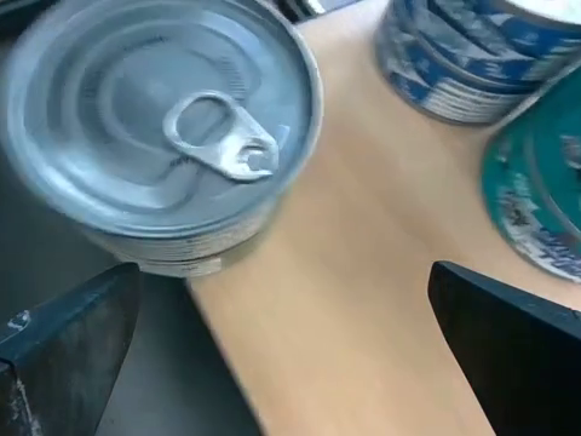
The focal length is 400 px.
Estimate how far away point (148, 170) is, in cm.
10.6
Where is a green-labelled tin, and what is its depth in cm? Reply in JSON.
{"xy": [540, 234], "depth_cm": 15.3}
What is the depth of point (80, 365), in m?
0.077
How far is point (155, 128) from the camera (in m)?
0.109
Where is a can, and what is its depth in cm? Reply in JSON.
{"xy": [160, 149], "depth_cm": 10.7}
